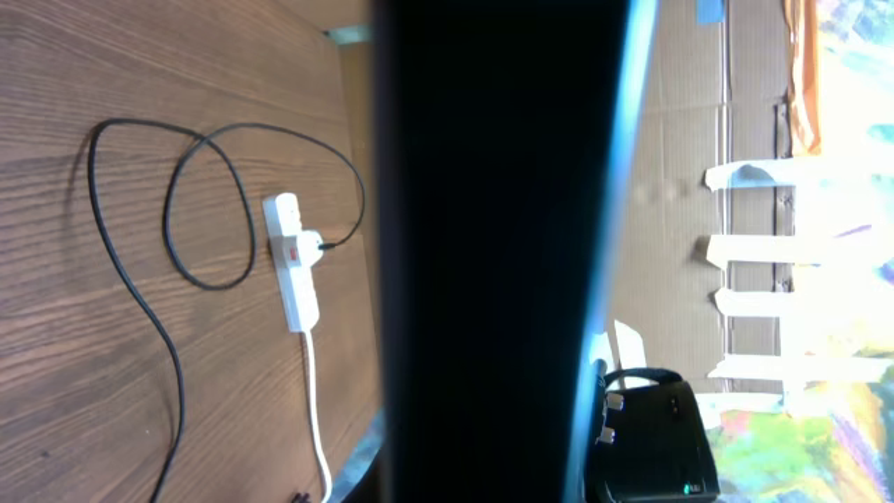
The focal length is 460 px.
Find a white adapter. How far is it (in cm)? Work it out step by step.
Pixel: (296, 243)
Edge pixels: (286, 194), (312, 325)
Apparent size = √((312 - 286)² + (325 - 194)²) = 134 px
True size ≈ 20.3 cm
Distance = focal length × true size / apparent size = 460 × 20.3 / 134 = 69.7 cm
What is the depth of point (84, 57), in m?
0.393
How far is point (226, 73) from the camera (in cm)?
58.3
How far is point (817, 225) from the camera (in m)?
0.833
